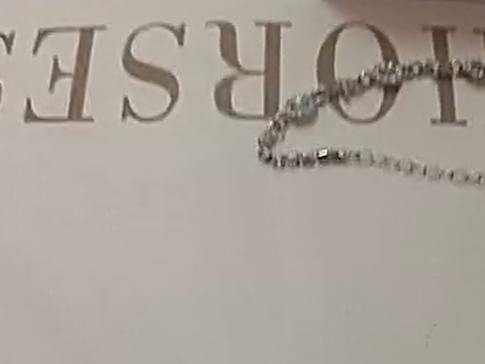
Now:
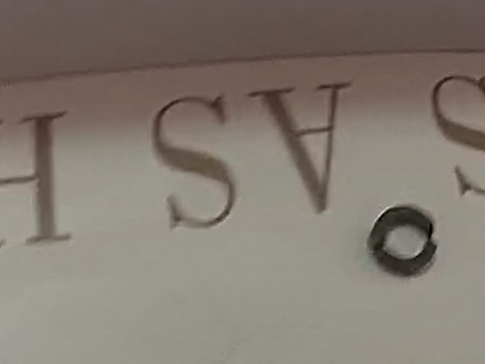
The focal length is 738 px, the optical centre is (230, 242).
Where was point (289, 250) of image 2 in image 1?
out of view
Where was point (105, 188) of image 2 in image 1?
out of view
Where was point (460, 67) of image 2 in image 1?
out of view
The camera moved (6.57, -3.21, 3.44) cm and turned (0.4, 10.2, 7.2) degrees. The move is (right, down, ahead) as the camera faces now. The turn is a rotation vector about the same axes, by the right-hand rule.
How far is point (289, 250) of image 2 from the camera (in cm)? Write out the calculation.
Match in image 1: out of view, so can't triangulate
Depth by eye ~ 14.1 cm
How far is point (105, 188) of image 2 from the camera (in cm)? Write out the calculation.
Match in image 1: out of view, so can't triangulate
Depth by eye ~ 14.3 cm
